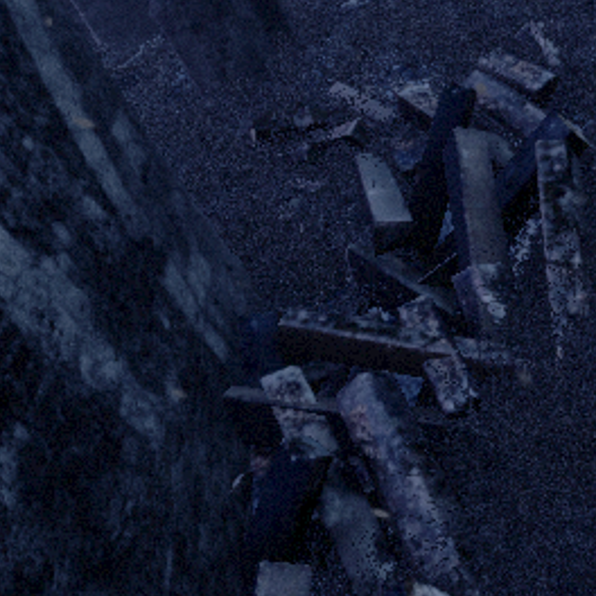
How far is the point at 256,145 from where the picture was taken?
6.59 m

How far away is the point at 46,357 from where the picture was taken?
2.38 metres

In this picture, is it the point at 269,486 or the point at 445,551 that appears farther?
the point at 269,486

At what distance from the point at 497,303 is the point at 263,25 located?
6283mm

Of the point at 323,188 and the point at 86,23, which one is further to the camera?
the point at 86,23

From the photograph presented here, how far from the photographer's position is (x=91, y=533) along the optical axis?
2209 millimetres

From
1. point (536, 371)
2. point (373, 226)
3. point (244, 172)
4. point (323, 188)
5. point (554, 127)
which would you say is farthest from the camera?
point (244, 172)

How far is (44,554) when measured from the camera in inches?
78.4

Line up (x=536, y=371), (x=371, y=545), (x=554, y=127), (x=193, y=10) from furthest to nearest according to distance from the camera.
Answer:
(x=193, y=10)
(x=554, y=127)
(x=536, y=371)
(x=371, y=545)

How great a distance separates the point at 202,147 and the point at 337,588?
195 inches

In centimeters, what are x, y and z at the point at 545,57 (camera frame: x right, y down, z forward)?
(192, -187, 532)

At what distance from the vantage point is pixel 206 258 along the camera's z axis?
163 inches

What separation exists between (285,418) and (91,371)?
1.00 meters

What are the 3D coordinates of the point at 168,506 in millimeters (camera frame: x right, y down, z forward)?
(-411, 709, 2602)

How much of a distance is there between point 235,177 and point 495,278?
3.24 meters

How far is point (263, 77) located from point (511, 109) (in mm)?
4279

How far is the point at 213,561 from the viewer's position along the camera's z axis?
8.88 ft

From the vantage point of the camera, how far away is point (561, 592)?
7.17 ft

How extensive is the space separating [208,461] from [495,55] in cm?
402

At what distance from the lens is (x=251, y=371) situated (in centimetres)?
378

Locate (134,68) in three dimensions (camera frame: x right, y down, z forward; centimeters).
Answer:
(-233, -347, 1166)

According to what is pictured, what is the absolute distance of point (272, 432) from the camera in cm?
339
